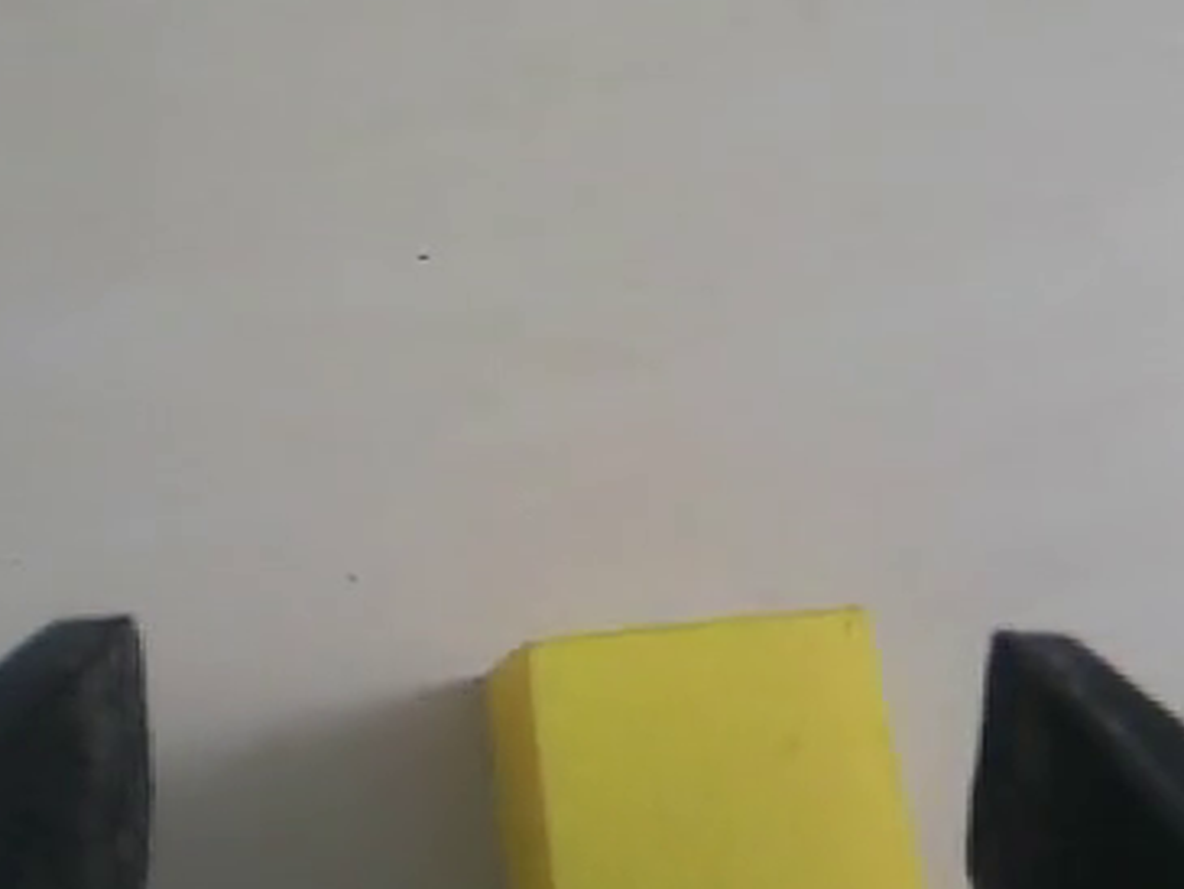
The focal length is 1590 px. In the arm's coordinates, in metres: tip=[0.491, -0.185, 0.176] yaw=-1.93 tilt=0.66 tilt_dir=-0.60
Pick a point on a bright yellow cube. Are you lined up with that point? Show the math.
Bright yellow cube: pixel (705, 812)
Going straight down, the gripper lands at: (382, 758)
Offset right in the image ≈ 0.048 m
Offset up in the image ≈ -0.009 m
Image right, in the arm's axes = (cos(yaw), sin(yaw)) = (cos(-1.93), sin(-1.93)) = (-0.352, -0.936)
Image up, in the arm's axes = (-sin(yaw), cos(yaw)) = (0.936, -0.352)
Move = offset right × image right + offset up × image up = 0.048 × (-0.352, -0.936) + (-0.009) × (0.936, -0.352) = (-0.025, -0.042) m
New position = tip + move = (0.491, -0.185) + (-0.025, -0.042) = (0.466, -0.227) m
Length of the move = √((-0.025)² + (-0.042)²) = 0.049 m
Lined up (within 0.02 m)? 0.049 ≥ 0.02, so no
